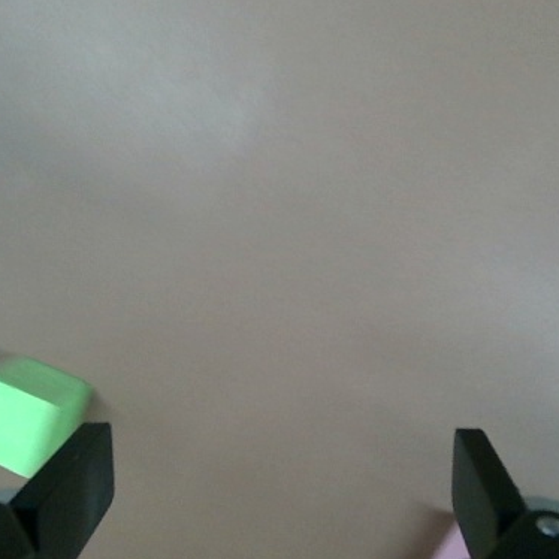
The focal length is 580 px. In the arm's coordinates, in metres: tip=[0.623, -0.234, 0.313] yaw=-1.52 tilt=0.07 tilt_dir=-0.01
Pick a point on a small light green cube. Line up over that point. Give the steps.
Small light green cube: at (17, 413)
Spot straight below the gripper: (307, 309)
Error right in the image ≈ -0.215 m
Error up in the image ≈ -0.066 m
Image right, in the arm's axes = (cos(yaw), sin(yaw)) = (cos(-1.52), sin(-1.52)) = (0.051, -0.999)
Image up, in the arm's axes = (-sin(yaw), cos(yaw)) = (0.999, 0.051)
Move = error right × image right + error up × image up = -0.215 × (0.051, -0.999) + (-0.066) × (0.999, 0.051) = (-0.077, 0.211) m
Target = tip + move = (0.623, -0.234) + (-0.077, 0.211) = (0.546, -0.023) m
Length of the move = √((-0.077)² + 0.211²) = 0.225 m
Lined up to begin with (within 0.02 m)? 0.225 ≥ 0.02, so no
